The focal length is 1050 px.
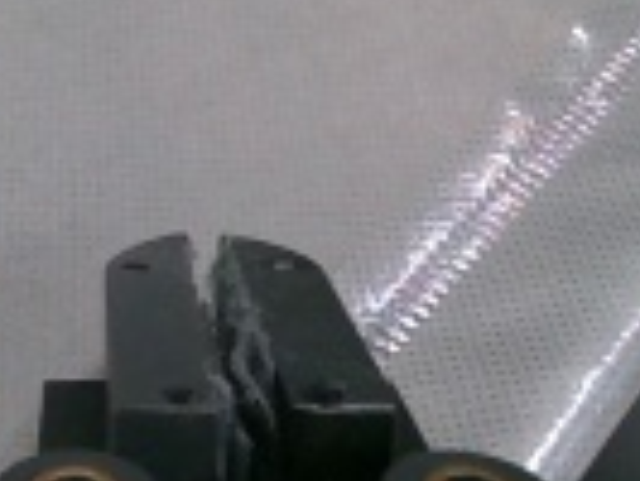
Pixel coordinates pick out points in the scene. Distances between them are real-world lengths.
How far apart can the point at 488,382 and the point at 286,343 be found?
46 mm

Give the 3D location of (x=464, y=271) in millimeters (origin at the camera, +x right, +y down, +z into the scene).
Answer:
(19, 5, 152)

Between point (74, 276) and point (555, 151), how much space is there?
78mm

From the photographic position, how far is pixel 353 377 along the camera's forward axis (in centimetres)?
8.6

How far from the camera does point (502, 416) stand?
123mm

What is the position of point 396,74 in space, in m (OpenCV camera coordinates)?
(0.012, -0.028, 0.183)

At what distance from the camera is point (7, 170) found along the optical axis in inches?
6.11

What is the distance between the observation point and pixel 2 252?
14.5cm

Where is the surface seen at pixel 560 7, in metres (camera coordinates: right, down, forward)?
(0.041, -0.041, 0.201)

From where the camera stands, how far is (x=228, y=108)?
17.2 cm

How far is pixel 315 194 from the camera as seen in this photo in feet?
0.546

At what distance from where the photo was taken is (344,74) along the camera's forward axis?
181mm

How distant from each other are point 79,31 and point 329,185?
0.049 meters

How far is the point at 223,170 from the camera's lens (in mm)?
165

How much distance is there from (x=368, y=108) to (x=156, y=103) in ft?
0.114

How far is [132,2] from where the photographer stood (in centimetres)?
17.8

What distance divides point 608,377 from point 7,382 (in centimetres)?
7.3
